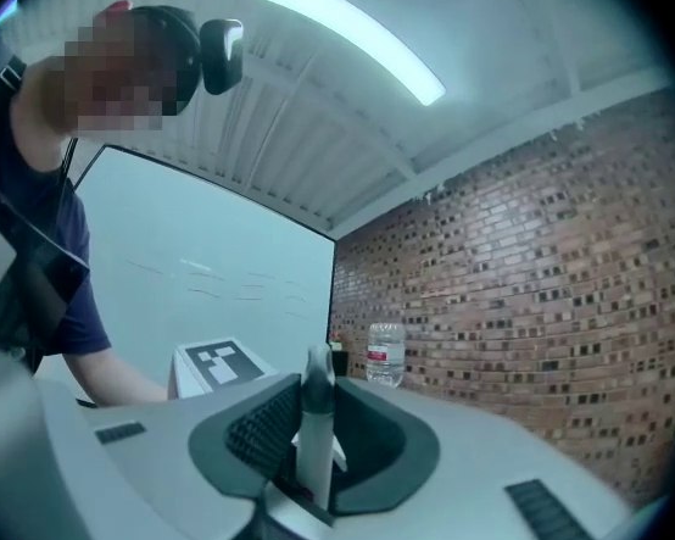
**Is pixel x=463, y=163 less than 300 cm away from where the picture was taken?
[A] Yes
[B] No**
[A] Yes

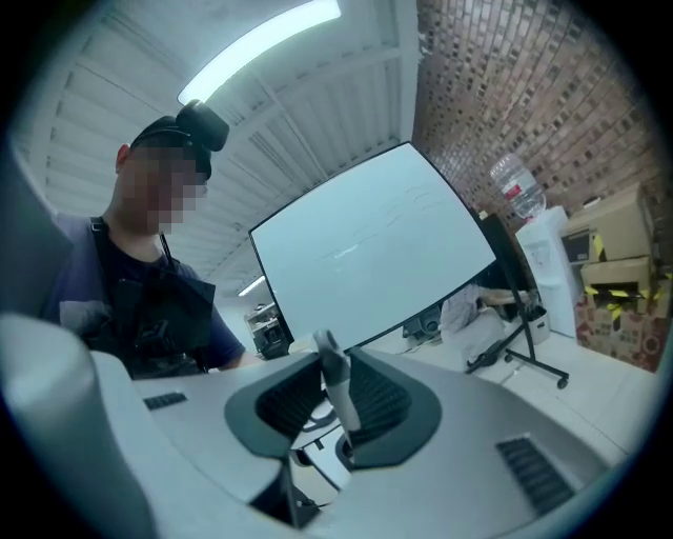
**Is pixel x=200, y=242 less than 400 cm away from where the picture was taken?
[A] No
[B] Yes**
[B] Yes

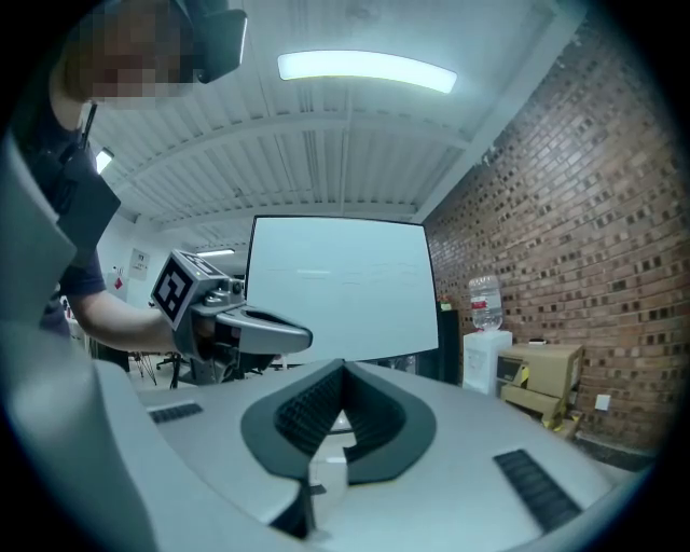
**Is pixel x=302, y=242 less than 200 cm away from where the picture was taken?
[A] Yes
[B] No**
[A] Yes

